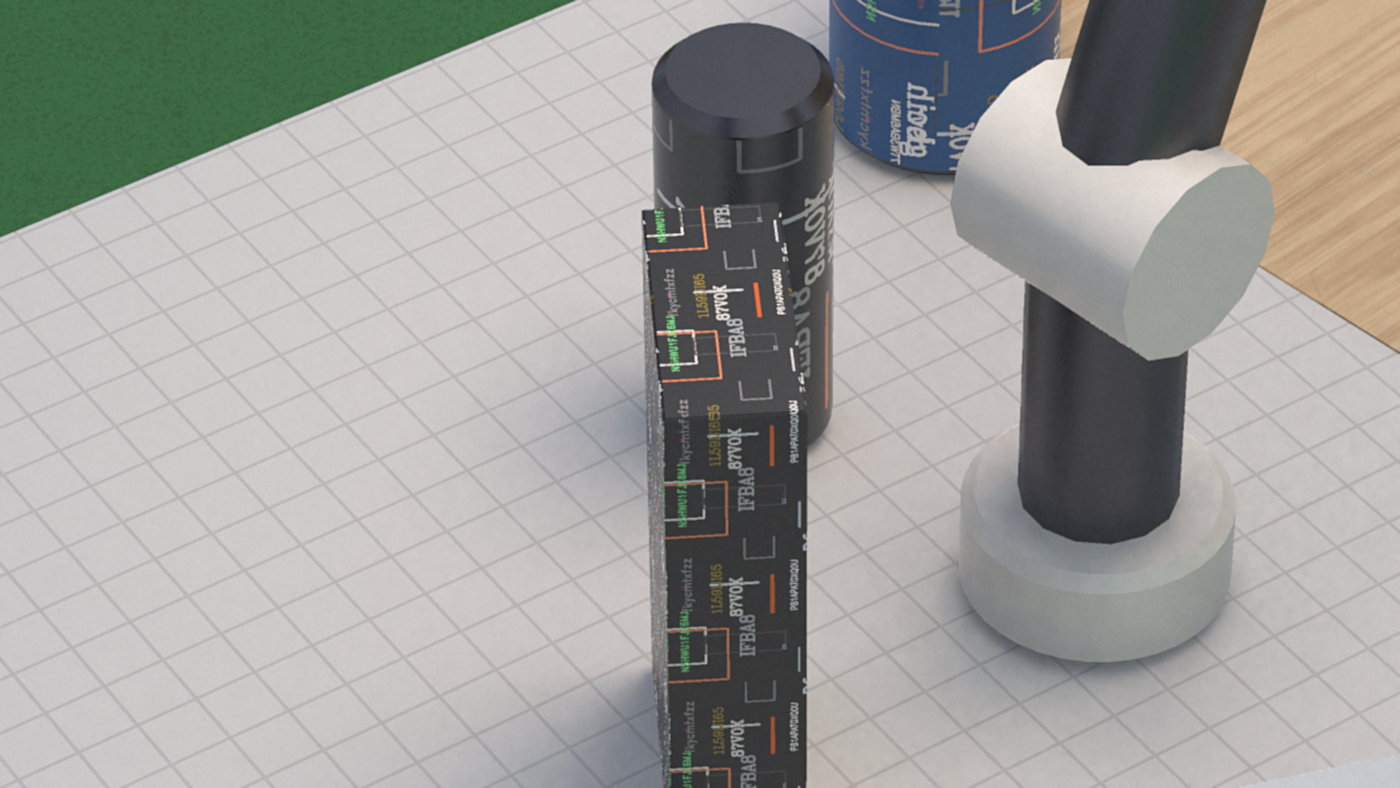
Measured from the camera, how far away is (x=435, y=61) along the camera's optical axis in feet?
6.06

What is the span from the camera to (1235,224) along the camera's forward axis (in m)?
1.55

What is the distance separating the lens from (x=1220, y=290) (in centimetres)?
156.0

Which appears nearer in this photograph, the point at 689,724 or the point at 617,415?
the point at 689,724

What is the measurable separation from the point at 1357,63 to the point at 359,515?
1.255 ft

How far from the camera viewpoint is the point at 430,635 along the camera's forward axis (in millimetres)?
1641

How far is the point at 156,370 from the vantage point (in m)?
1.73

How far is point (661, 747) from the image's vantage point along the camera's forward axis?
1.59m

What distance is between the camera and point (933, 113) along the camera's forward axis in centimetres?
177.5

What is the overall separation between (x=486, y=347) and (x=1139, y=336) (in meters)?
0.27

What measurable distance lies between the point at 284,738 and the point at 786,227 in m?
0.21

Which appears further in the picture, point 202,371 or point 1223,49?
point 202,371

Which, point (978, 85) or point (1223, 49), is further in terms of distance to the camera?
point (978, 85)

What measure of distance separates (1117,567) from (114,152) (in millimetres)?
1394

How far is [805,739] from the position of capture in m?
1.53

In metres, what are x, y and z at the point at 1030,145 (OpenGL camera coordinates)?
(0.091, 0.068, -1.546)

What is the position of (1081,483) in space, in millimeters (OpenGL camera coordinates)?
(109, -26, -1601)

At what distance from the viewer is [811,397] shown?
1.68 metres

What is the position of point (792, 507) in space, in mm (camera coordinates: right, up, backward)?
(24, -30, -1475)

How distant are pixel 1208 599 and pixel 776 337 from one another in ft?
0.70

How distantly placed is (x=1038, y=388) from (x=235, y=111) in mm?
1407
